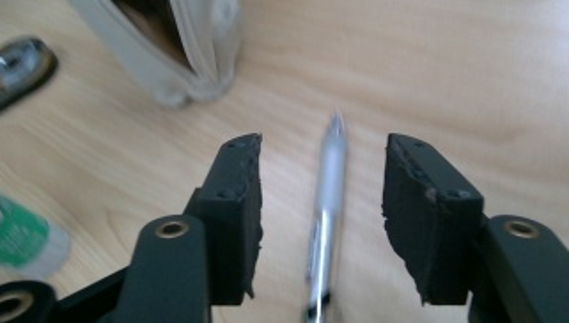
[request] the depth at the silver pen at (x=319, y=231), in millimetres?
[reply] 163
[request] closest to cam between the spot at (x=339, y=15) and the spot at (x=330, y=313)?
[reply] spot at (x=330, y=313)
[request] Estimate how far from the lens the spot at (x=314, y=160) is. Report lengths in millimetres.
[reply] 183
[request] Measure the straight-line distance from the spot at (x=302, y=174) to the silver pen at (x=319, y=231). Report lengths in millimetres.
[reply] 29
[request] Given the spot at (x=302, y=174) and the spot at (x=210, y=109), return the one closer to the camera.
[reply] spot at (x=302, y=174)
